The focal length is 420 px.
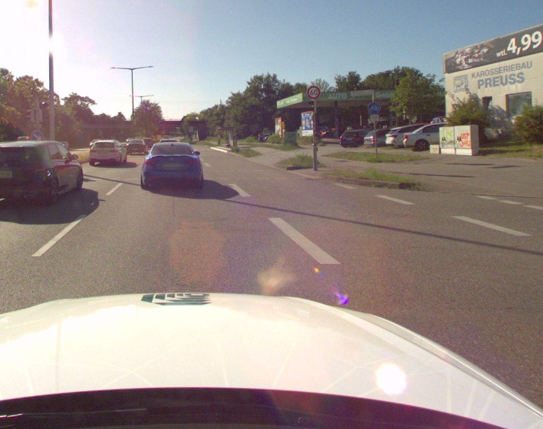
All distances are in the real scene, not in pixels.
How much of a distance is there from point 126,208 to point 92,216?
3.91 feet

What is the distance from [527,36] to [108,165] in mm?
23891

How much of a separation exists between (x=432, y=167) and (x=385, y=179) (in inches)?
205

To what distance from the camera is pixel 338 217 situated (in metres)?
8.52

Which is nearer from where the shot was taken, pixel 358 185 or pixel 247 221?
pixel 247 221

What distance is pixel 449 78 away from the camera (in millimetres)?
31797

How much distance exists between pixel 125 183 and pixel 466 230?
9917 millimetres

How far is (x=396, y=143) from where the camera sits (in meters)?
29.6

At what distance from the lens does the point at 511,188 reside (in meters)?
12.8

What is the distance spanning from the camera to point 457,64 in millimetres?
30693

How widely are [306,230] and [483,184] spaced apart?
828 centimetres

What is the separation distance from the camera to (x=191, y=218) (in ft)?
26.2

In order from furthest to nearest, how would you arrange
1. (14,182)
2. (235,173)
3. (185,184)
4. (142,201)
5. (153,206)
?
(235,173), (185,184), (142,201), (153,206), (14,182)

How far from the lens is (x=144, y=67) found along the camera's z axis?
5670 centimetres

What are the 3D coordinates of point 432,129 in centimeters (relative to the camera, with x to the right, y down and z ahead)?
(887, -502, 2650)

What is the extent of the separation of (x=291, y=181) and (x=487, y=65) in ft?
64.6

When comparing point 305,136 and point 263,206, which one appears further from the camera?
point 305,136

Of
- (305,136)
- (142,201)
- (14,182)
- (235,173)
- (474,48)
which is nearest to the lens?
(14,182)

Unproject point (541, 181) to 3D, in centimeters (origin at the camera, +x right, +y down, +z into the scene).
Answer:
(743, -112, 1427)

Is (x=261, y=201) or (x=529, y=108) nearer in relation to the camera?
(x=261, y=201)

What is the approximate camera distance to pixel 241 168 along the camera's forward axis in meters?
21.2

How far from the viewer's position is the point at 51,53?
59.1 ft

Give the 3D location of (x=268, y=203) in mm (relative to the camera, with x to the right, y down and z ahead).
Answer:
(-166, -252, 10032)
